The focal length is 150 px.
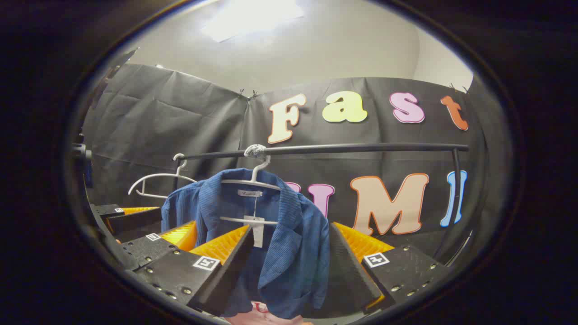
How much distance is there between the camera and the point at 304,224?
0.305 meters

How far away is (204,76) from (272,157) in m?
1.282

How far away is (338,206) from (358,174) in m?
0.172

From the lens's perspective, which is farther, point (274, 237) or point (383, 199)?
point (383, 199)

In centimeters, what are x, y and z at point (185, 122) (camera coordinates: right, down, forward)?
(-60.7, -29.0, 64.1)

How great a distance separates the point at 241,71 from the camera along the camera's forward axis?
1.050 metres

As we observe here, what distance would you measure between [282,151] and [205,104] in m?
0.846

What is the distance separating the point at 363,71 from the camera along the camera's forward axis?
0.746m

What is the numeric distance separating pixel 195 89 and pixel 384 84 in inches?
50.44

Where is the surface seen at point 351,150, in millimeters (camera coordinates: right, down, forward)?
(114, -31, 248)

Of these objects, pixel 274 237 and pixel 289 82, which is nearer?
pixel 274 237

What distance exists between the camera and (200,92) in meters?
0.745

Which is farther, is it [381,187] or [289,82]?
[289,82]

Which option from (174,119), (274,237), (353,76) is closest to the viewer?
(274,237)

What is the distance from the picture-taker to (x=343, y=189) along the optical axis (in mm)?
561

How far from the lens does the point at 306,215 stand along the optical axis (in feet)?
1.030

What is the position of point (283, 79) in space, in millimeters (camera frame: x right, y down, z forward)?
(-58, -873, 1065)

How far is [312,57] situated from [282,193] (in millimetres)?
1231

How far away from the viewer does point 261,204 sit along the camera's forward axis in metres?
0.299

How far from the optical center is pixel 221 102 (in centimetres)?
87.5

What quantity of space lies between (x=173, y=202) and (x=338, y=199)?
566 mm

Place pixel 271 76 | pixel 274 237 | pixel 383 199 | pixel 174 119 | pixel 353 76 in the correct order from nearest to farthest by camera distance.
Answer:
pixel 274 237, pixel 383 199, pixel 174 119, pixel 353 76, pixel 271 76

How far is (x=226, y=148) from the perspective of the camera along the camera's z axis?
32.03 inches
